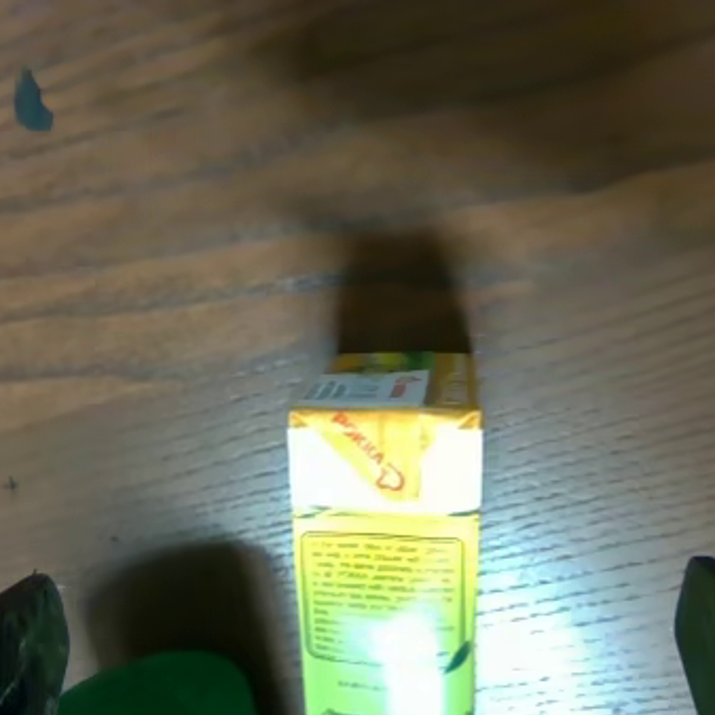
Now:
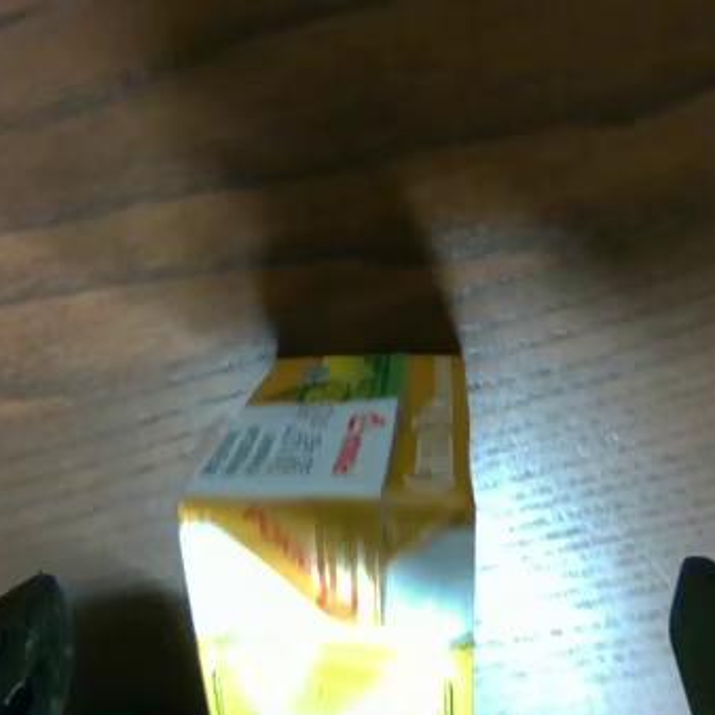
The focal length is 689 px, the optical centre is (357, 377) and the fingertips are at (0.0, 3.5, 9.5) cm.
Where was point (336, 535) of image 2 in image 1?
[391, 436]
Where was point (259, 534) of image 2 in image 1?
[341, 434]
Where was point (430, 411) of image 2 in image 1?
[452, 376]
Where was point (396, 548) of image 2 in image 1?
[430, 444]
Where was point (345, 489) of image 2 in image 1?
[399, 404]
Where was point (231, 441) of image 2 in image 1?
[318, 387]
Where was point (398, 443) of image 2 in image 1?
[431, 388]
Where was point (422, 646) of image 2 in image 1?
[444, 514]
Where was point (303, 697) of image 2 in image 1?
[362, 552]
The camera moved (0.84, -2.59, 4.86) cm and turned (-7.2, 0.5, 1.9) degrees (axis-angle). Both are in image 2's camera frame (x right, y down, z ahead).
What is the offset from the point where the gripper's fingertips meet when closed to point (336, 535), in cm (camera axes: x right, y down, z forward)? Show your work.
Same point in image 1: (391, 436)
Lens distortion: small
With the camera's turn undone = (391, 436) rotated by (7.2, -0.5, -1.9) degrees = (385, 348)
Parallax in y = 348 - 535 = -187 px
Pixels from centre = 348 - 377 = -29 px
Depth = (focal length * move down - pixels from centre * move ahead) / parallax = (689 * (-2.59) - (-29) * 4.86) / (-187) = (-1784.51 - (-140.94)) / (-187) = -1643.57 / (-187) = 8.8 cm
Right of the camera = (x - centre x) * depth / focal length = (336 - 357) * 8.8 / 689 = -0.3 cm
Down from the camera = (y - centre y) * depth / focal length = (535 - 377) * 8.8 / 689 = 2.0 cm
Offset = (right, down, depth) - fingertips = (-0.3, 2.0, 8.8) - (0.0, 3.5, 9.5) = (-0.3, -1.5, -0.7) cm
Is that point where the fingertips would close? maybe
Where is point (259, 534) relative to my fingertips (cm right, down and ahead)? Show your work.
Same point in image 1: (341, 434)
Lens distortion: small
With the camera's turn undone = (341, 434) rotated by (7.2, -0.5, -1.9) degrees = (335, 348)
Parallax in y = 348 - 534 = -186 px
Pixels from centre = 348 - 377 = -29 px
Depth = (focal length * move down - pixels from centre * move ahead) / parallax = (689 * (-2.59) - (-29) * 4.86) / (-186) = (-1784.51 - (-140.94)) / (-186) = -1643.57 / (-186) = 8.8 cm
Right of the camera = (x - centre x) * depth / focal length = (259 - 357) * 8.8 / 689 = -1.3 cm
Down from the camera = (y - centre y) * depth / focal length = (534 - 377) * 8.8 / 689 = 2.0 cm
Offset = (right, down, depth) - fingertips = (-1.3, 2.0, 8.8) - (0.0, 3.5, 9.5) = (-1.3, -1.5, -0.7) cm
Is that point where the fingertips would close? maybe
